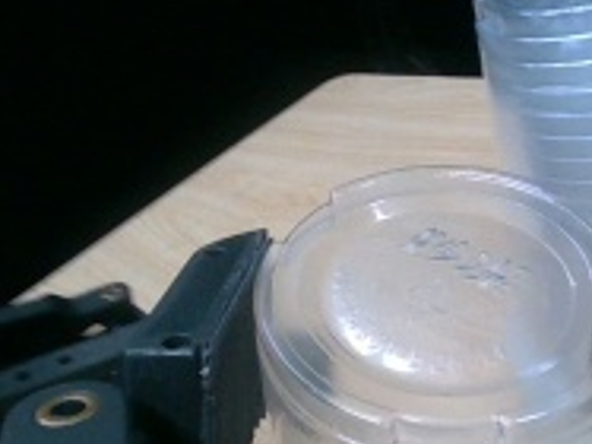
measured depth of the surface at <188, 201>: 573 millimetres.
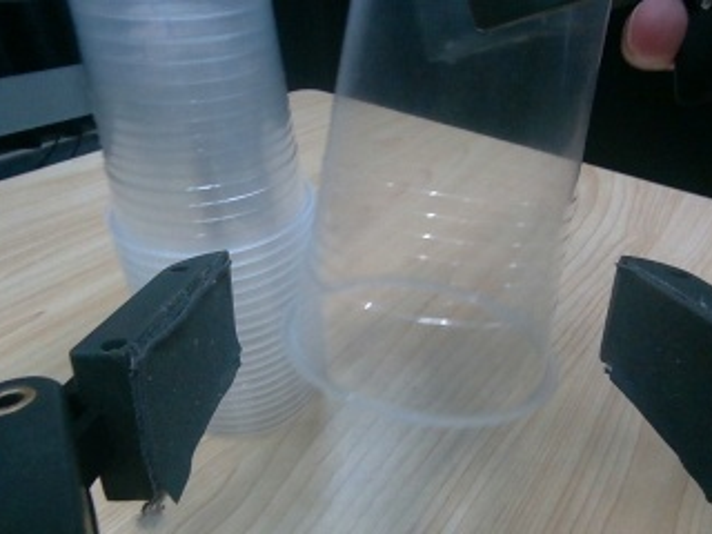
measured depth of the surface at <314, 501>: 178 millimetres.
